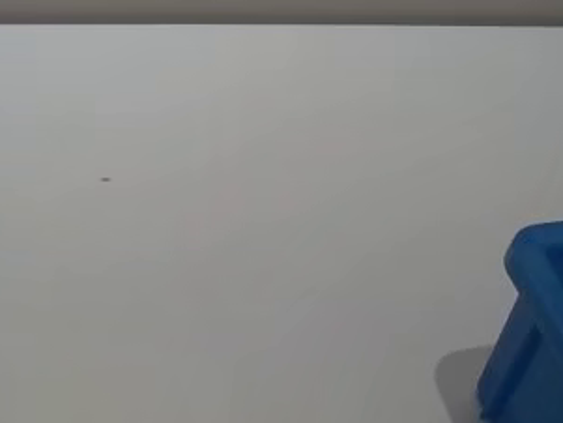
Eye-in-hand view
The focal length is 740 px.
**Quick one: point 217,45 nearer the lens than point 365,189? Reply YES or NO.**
NO

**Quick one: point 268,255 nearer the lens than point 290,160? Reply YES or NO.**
YES

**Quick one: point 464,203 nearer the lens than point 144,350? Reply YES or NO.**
NO

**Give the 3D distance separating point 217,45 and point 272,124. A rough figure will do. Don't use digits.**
eight centimetres

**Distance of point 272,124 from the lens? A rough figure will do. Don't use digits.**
thirty-six centimetres

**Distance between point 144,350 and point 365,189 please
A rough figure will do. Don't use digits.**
thirteen centimetres

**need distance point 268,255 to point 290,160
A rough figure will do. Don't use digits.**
seven centimetres

